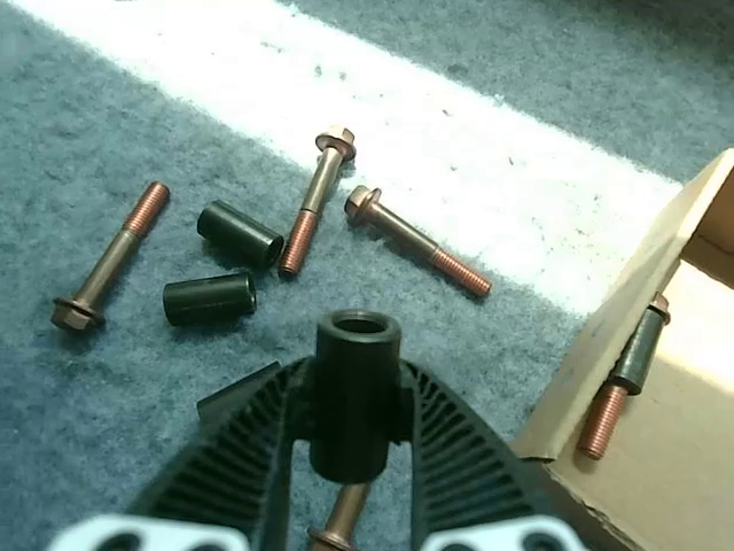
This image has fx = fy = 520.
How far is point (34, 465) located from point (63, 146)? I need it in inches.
About 5.7 inches
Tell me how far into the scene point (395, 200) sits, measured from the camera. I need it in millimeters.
About 249 millimeters
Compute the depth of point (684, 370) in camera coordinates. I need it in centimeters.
About 22.3 centimeters
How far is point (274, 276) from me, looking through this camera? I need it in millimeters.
About 229 millimeters
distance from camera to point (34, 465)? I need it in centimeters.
About 19.4 centimeters
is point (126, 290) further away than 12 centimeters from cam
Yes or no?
Yes
